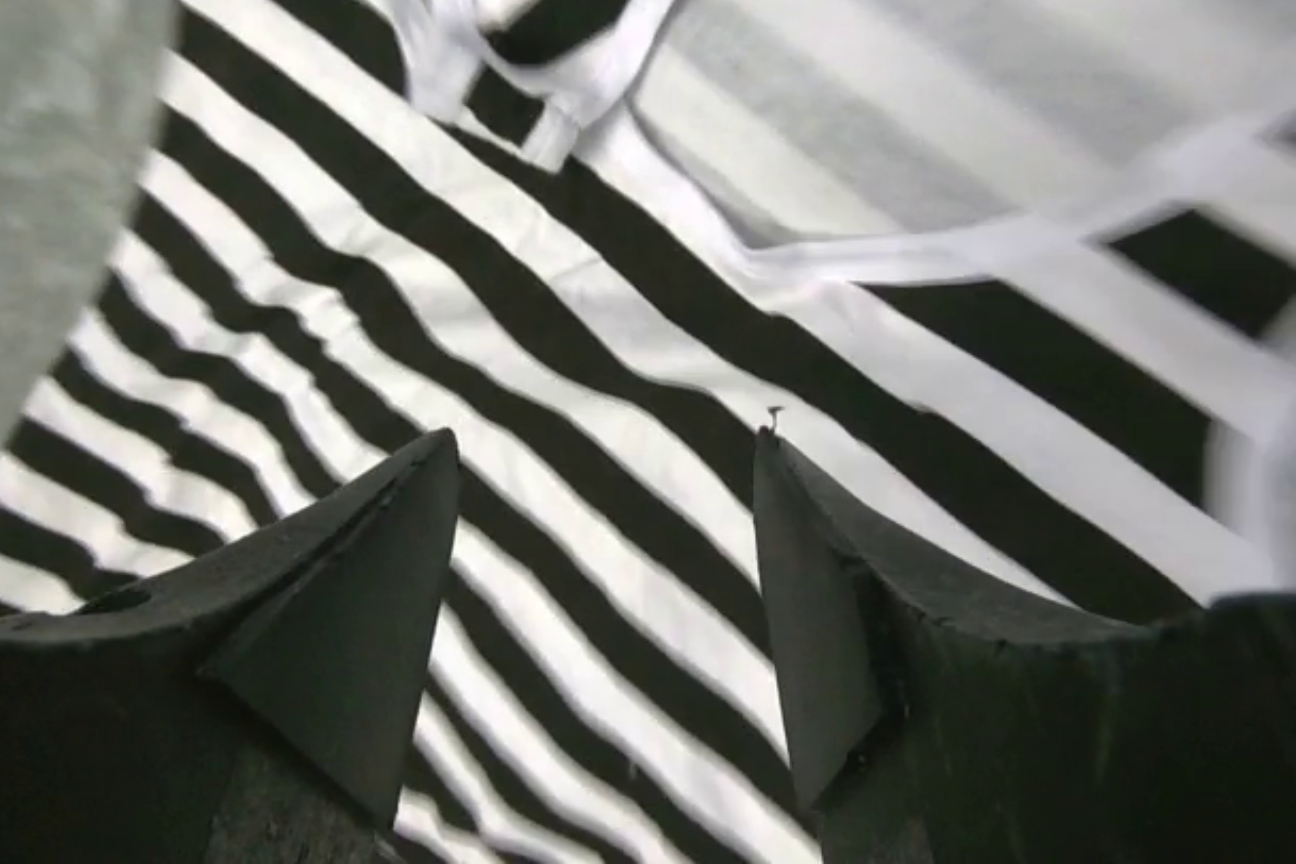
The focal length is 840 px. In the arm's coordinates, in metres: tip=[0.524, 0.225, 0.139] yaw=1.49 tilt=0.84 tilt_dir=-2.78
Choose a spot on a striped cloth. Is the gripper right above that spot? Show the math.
Striped cloth: at (1056, 390)
Where the gripper would land: (774, 366)
Gap right in the picture: about 0.073 m
Gap up in the picture: about -0.002 m
Picture right, in the arm's axes = (cos(yaw), sin(yaw)) = (cos(1.49), sin(1.49)) = (0.081, 0.997)
Picture up, in the arm's axes = (-sin(yaw), cos(yaw)) = (-0.997, 0.081)
Move = gap right * picture right + gap up * picture up = 0.073 * (0.081, 0.997) + (-0.002) * (-0.997, 0.081) = (0.008, 0.073) m
Goal = tip + move = (0.524, 0.225) + (0.008, 0.073) = (0.532, 0.298) m
Length of the move = sqrt(0.008^2 + 0.073^2) = 0.073 m
Lined up (within 0.02 m)? 0.073 >= 0.02, so no
